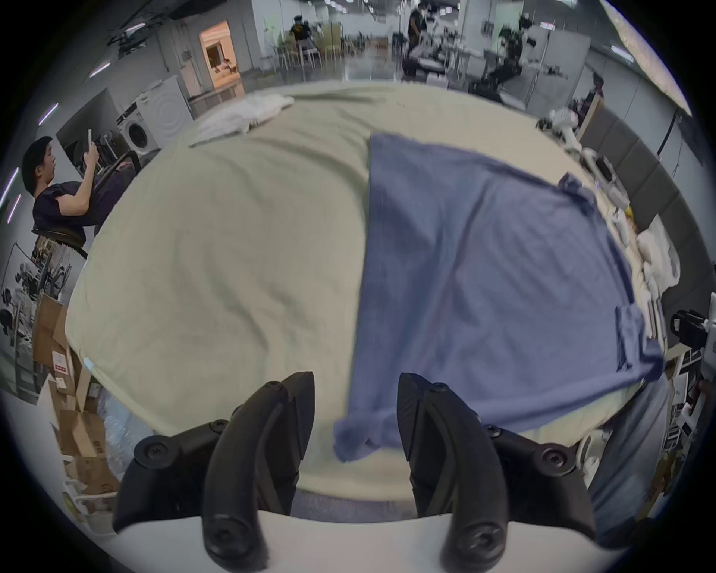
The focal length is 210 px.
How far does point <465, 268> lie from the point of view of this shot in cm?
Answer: 21.3 cm
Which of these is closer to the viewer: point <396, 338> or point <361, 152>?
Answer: point <396, 338>
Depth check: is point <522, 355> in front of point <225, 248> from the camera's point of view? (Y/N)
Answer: Y
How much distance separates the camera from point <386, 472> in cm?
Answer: 13.3 cm
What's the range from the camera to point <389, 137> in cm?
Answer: 32.6 cm
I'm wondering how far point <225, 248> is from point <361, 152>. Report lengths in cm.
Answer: 25.3 cm
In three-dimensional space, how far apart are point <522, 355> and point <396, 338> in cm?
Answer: 14.1 cm
